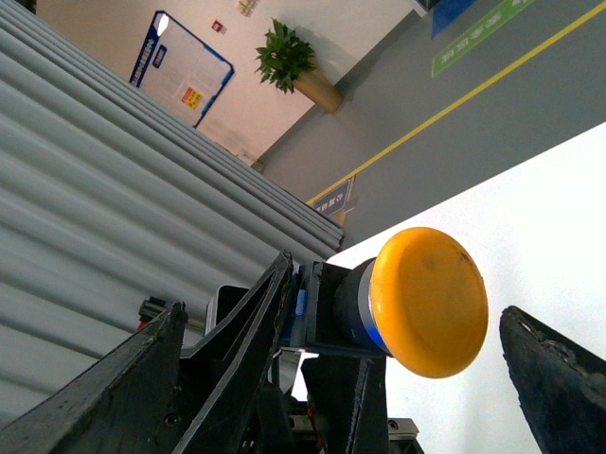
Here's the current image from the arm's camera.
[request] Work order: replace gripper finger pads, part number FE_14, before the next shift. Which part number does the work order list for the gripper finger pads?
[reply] The work order lists part number FE_14.
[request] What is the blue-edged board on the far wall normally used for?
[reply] It is normally used for displaying notices and information.
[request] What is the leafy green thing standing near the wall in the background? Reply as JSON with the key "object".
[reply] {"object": "potted plant"}
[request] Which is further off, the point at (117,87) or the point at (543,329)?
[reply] The point at (117,87).
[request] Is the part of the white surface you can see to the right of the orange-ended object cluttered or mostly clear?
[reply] Mostly clear
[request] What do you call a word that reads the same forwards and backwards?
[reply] A palindrome
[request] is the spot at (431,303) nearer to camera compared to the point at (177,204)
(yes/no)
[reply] Yes.
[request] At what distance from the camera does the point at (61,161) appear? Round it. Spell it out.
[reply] One hundred forty-nine centimetres.
